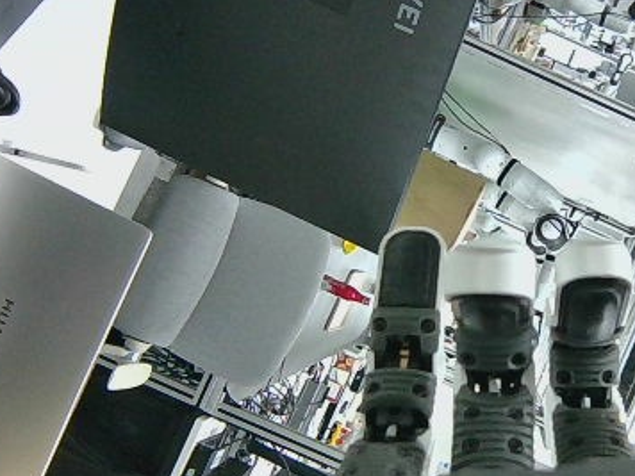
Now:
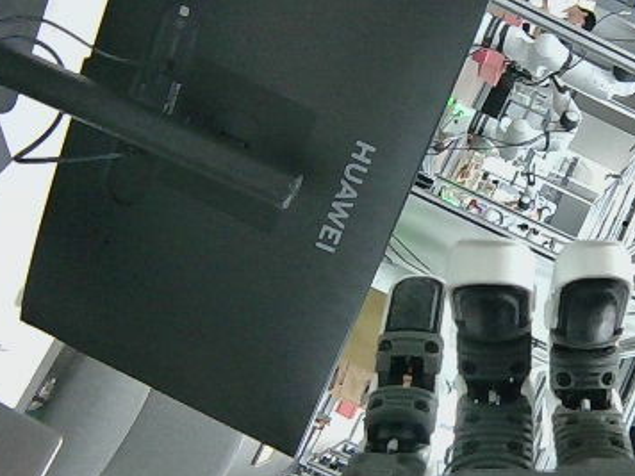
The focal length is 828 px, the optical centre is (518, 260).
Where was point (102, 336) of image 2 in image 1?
[182, 134]
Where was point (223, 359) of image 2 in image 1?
[303, 153]
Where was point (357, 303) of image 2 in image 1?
[434, 94]
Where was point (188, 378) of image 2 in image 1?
[269, 175]
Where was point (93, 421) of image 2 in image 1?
[173, 275]
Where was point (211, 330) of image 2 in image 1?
[290, 123]
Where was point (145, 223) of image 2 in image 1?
[218, 11]
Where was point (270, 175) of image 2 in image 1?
out of view
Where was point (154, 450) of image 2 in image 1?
[232, 303]
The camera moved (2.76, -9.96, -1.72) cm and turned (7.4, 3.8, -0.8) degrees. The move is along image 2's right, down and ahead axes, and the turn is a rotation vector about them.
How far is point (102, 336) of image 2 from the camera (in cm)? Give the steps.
Same point in image 1: (182, 134)
Lens distortion: small
With the camera's turn undone = (182, 134) rotated by (-7.4, -3.8, 0.8) degrees = (122, 235)
Parallax in y = 235 - 336 = -101 px
Pixels from centre = 235 - 260 = -25 px
Depth = (focal length · move down - pixels from centre · move ahead) / parallax = (828 · (-9.96) - (-25) · (-1.72)) / (-101) = (-8246.88 - 43) / (-101) = -8289.88 / (-101) = 82.1 cm
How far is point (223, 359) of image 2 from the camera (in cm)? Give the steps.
Same point in image 1: (303, 153)
Lens distortion: small
With the camera's turn undone = (303, 153) rotated by (-7.4, -3.8, 0.8) degrees = (246, 256)
Parallax in y = 256 - 359 = -103 px
Pixels from centre = 256 - 260 = -4 px
Depth = (focal length · move down - pixels from centre · move ahead) / parallax = (828 · (-9.96) - (-4) · (-1.72)) / (-103) = (-8246.88 - 6.88) / (-103) = -8253.76 / (-103) = 80.1 cm
